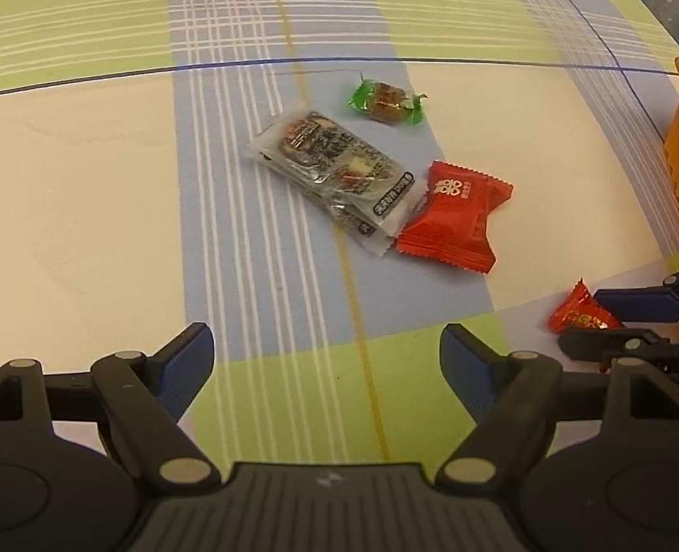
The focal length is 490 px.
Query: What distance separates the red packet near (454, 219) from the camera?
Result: approx. 227 mm
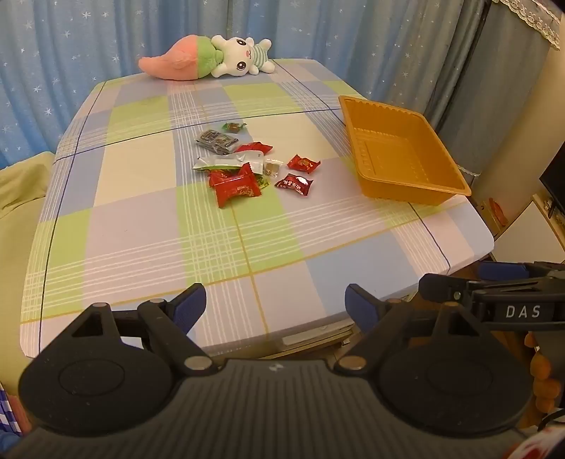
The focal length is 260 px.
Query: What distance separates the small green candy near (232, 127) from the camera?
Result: approx. 483 mm
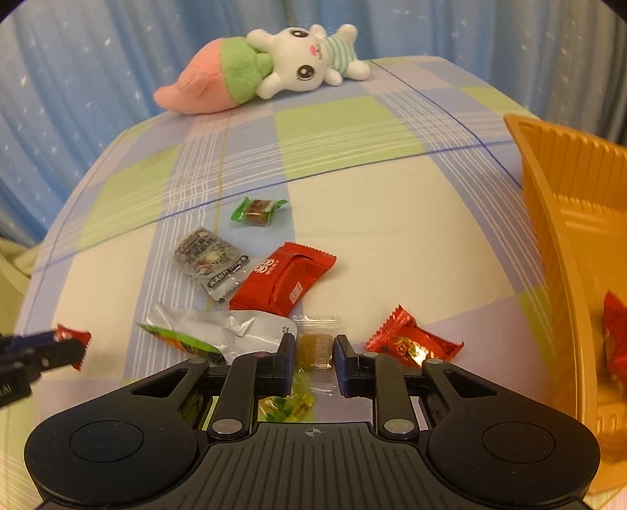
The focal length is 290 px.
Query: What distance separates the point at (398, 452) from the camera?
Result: approx. 48 mm
